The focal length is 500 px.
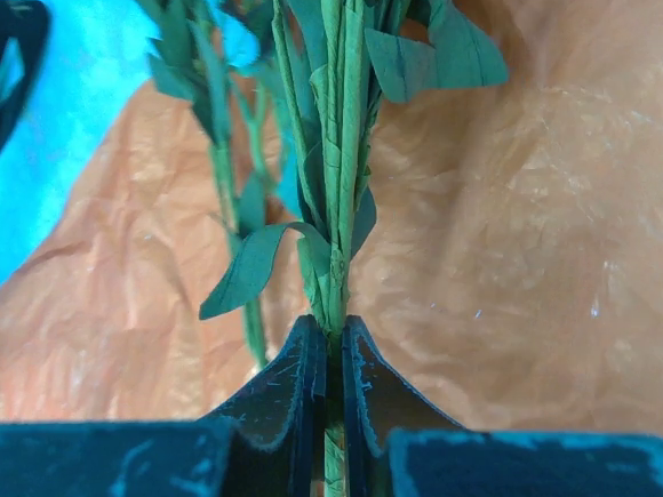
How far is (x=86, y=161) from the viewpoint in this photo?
0.904 ft

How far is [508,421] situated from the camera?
0.15m

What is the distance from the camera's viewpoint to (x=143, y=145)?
0.24m

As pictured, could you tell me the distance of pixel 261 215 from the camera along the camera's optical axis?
203 millimetres

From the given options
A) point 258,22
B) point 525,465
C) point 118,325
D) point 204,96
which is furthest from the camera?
point 118,325

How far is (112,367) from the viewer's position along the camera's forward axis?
25.2 centimetres

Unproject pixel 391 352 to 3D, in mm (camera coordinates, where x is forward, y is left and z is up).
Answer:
(171, -21, -36)

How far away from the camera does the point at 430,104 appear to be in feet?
0.54

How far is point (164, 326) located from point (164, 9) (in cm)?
14.1

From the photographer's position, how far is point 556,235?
143 mm

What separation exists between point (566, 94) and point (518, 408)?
0.310ft

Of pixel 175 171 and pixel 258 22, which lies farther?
pixel 175 171

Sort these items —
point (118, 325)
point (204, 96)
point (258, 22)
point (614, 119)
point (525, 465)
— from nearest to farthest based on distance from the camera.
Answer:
point (525, 465), point (614, 119), point (258, 22), point (204, 96), point (118, 325)

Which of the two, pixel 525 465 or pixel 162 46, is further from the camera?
pixel 162 46

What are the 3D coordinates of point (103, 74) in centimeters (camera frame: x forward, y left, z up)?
(26.6, 12.1, 9.2)

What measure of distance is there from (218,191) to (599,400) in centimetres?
16.3

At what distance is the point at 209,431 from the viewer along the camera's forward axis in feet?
0.11

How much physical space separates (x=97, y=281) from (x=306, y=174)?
0.574 feet

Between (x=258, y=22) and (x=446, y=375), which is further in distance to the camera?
(x=258, y=22)

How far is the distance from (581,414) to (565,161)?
0.239 feet

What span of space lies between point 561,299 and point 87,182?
237 millimetres

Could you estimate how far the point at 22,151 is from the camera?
31.0 centimetres

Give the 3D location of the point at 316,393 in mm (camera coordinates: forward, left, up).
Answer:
(92, 3, -27)
